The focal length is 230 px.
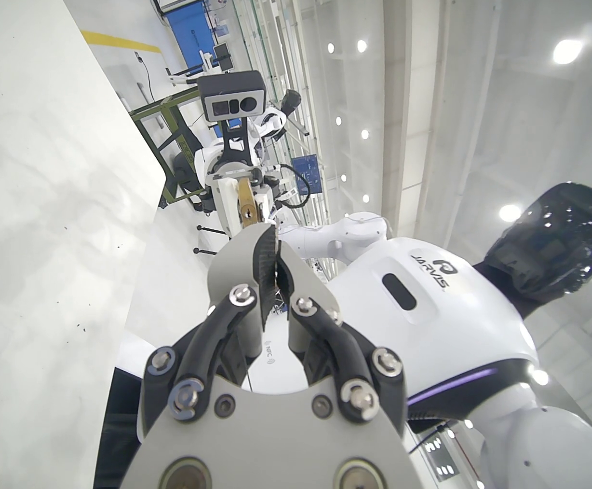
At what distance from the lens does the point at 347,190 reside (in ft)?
18.686

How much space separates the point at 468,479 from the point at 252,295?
6.119 m

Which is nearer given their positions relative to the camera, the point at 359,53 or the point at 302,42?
the point at 359,53

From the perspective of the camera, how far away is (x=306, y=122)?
211.22 inches

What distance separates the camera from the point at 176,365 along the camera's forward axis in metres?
0.069

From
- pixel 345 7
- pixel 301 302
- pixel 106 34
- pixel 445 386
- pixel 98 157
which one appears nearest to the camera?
pixel 301 302

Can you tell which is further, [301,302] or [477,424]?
[477,424]

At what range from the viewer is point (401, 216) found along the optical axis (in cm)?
444.1

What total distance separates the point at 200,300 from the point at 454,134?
11.784ft

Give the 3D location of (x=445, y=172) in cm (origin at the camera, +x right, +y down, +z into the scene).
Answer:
(212.2, -102.7, 333.5)

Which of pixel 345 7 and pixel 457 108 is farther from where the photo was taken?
pixel 345 7

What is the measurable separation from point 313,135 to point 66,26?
5549mm

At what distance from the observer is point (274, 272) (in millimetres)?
117

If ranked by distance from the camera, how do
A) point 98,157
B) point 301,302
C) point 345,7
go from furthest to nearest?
point 345,7
point 98,157
point 301,302

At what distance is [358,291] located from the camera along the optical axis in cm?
39.0

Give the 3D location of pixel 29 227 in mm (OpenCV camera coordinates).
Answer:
(-292, -19, 214)

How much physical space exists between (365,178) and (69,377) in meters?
5.491

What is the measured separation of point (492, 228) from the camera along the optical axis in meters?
2.931

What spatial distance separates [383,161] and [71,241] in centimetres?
490.9

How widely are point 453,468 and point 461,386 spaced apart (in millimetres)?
5655

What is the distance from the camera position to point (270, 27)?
14.661ft

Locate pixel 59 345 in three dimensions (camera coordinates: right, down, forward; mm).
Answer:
(-246, 106, 208)

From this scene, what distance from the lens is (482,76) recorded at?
91.17 inches
